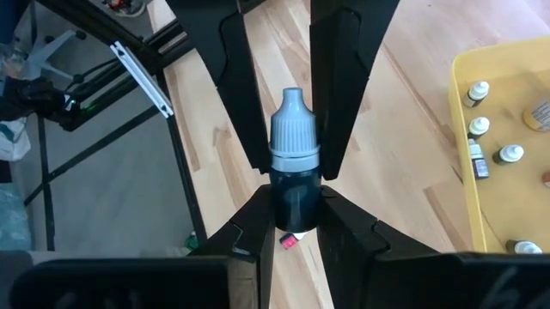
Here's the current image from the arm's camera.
Keeping the dark food coloring bottle at (295,174) where it is, which way must the small vial at (478,91) be moved to reach it, right or left?
Options: right | left
Answer: left
If the small vial at (478,91) is your reference, is the dark food coloring bottle at (295,174) up or down in this image?
Options: up | down
Answer: down
Look at the small vial at (478,91). Is the dark food coloring bottle at (295,174) closer to the camera than that, or farther?
Options: closer | farther
Answer: closer
Is the width of the dark food coloring bottle at (295,174) greater than 3.5 cm?
Options: No | Yes
Answer: No
